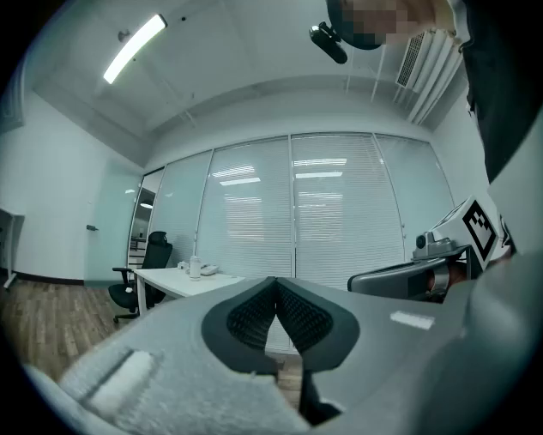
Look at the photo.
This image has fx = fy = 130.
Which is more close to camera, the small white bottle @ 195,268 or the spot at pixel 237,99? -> The nearer one is the small white bottle @ 195,268.
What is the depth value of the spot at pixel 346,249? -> 1.05 meters from the camera.
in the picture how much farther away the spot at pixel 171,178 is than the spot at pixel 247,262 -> 0.52 meters more distance.
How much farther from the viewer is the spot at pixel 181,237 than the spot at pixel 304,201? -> About 0.20 meters.
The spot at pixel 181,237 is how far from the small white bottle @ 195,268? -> 0.80 meters
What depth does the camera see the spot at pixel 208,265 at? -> 1.19 meters.
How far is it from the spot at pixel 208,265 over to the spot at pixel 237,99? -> approx 2.63 meters
